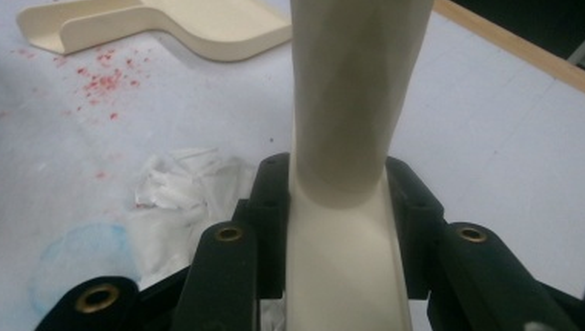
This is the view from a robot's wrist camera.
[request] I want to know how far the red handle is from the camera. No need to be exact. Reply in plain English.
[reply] I don't see a red handle.
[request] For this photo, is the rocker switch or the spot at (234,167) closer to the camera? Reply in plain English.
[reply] There isn't a rocker switch in this view.
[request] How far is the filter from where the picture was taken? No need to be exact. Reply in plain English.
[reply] I don't see the filter anywhere in the frame.
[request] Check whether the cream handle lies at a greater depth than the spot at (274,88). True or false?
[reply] False
